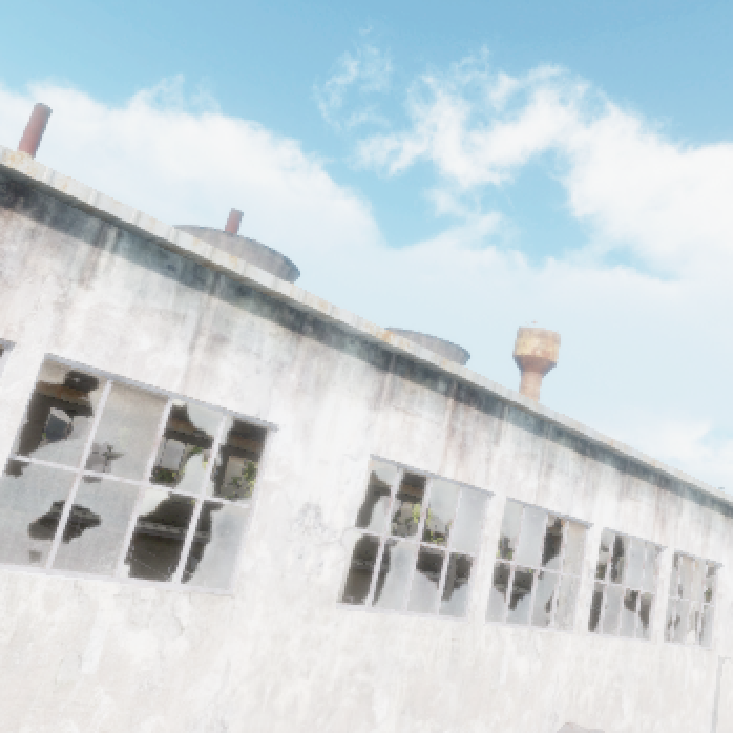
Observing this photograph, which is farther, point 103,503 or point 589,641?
point 103,503

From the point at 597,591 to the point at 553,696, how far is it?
36005mm

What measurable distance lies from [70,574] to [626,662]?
14.8 m

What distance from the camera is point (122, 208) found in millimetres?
8529

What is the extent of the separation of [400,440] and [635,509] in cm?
910

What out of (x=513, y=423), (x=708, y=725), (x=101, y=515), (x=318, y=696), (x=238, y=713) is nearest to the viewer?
(x=238, y=713)

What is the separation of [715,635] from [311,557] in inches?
661

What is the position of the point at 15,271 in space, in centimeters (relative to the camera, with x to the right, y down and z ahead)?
(-430, -116, 810)

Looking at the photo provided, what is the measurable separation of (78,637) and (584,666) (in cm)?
1248

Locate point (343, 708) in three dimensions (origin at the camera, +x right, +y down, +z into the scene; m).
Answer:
(-0.41, 5.76, 11.57)

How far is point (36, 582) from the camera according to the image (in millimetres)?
8313

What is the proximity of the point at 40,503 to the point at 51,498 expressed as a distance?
43cm

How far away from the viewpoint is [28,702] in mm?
8271

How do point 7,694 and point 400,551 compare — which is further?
point 400,551

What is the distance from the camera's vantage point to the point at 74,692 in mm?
8632

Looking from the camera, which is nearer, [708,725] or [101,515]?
[708,725]

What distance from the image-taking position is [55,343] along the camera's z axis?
8.42 m

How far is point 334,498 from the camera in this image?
37.5ft

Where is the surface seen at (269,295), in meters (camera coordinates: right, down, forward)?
(-1.52, -1.12, 10.44)

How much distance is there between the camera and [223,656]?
10044 millimetres

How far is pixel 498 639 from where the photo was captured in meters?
14.4

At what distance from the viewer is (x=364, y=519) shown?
36259 mm

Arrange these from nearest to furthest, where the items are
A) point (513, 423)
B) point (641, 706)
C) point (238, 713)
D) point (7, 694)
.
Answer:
point (7, 694)
point (238, 713)
point (513, 423)
point (641, 706)
